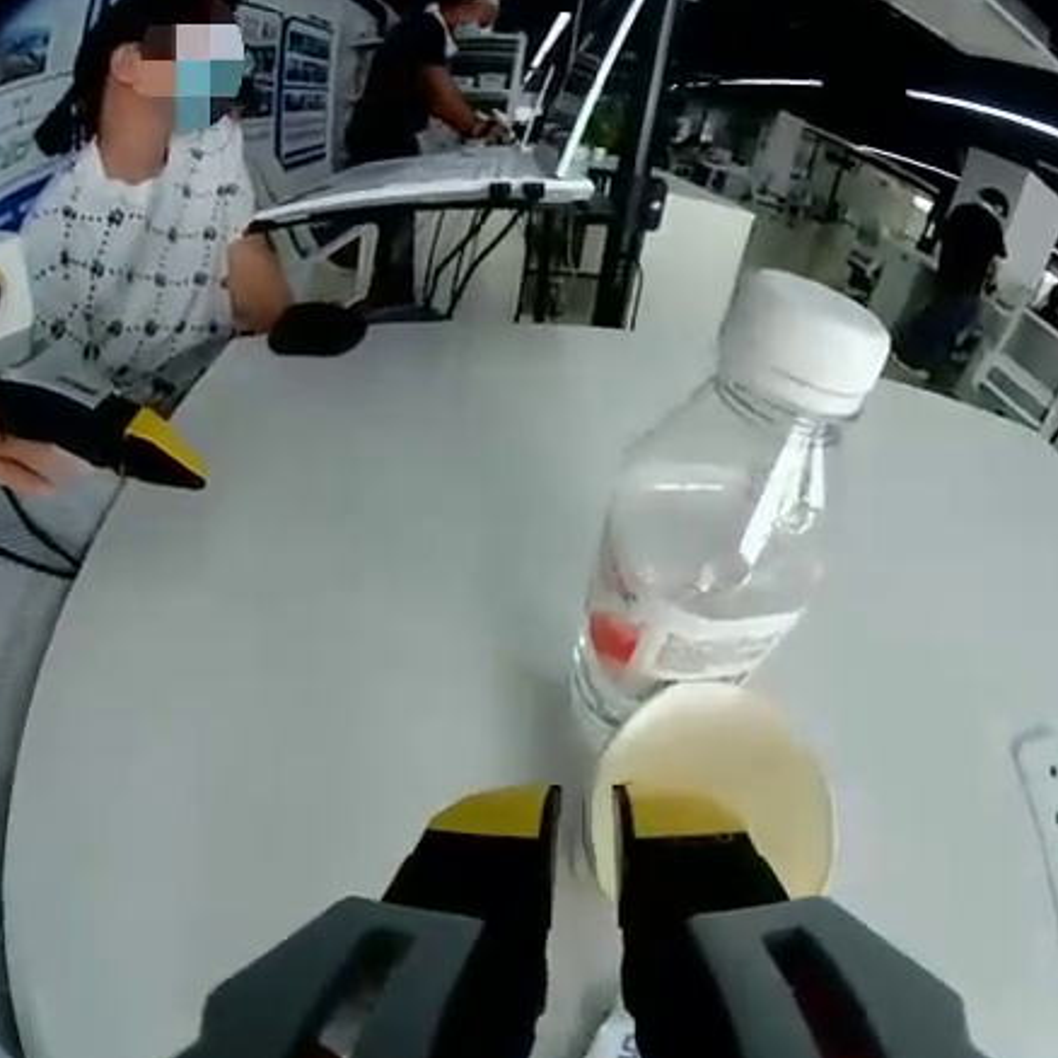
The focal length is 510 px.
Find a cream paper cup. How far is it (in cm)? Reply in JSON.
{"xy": [716, 740], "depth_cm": 12.5}
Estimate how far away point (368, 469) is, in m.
0.28
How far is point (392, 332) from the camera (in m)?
0.41
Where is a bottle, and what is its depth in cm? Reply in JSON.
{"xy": [706, 576], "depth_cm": 10.7}
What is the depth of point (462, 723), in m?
0.20
